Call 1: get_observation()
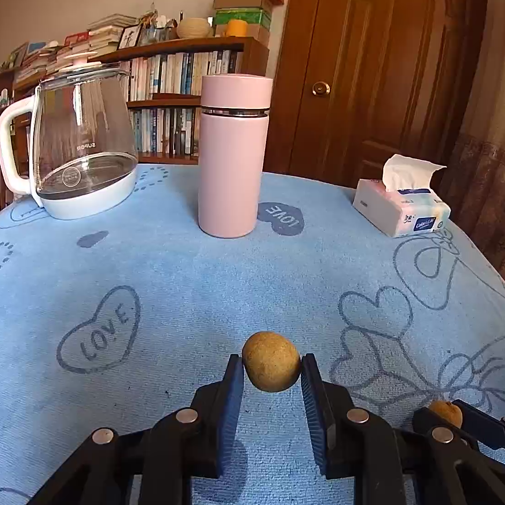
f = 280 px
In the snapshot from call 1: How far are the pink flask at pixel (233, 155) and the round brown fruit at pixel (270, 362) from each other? Close to 7.5 inches.
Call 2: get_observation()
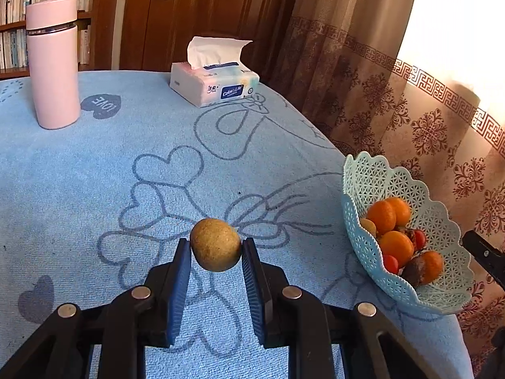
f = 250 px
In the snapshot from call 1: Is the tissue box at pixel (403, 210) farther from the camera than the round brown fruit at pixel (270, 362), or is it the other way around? It would be the tissue box.
